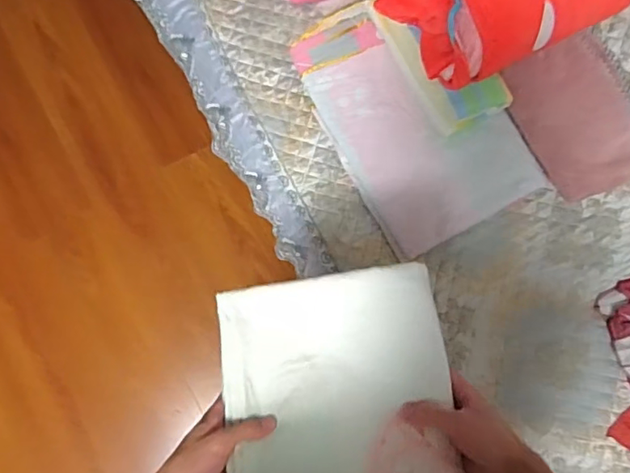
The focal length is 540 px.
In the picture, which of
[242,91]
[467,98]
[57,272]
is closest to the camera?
[467,98]

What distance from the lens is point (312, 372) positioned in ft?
1.79

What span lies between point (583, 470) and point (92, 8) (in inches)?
62.68

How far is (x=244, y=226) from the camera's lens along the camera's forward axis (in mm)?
1382

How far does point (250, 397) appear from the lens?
535mm

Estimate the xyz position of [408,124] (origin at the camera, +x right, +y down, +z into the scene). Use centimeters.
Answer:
(17.6, -21.2, 101.3)

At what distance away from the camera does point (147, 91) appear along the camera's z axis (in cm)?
141.0

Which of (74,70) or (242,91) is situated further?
(74,70)

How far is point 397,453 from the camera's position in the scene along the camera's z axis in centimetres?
51.2

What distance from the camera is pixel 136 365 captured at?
1.34 metres

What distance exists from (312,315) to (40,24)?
133.1 cm

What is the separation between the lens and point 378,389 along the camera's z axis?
539 millimetres

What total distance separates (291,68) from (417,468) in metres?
0.79

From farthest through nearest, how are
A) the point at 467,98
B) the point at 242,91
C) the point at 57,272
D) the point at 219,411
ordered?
the point at 57,272 → the point at 242,91 → the point at 467,98 → the point at 219,411

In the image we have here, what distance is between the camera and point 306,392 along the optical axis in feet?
1.78

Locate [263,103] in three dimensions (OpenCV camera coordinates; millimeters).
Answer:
(-101, -259, 1041)

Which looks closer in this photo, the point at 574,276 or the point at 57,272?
the point at 574,276

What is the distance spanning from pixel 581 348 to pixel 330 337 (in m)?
0.65

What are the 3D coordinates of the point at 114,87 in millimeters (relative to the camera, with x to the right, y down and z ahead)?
(-527, -391, 1403)

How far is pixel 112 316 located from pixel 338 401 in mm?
970

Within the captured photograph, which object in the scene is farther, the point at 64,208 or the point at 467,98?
the point at 64,208

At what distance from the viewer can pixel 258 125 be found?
1037 mm

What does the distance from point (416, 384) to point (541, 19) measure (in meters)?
0.65
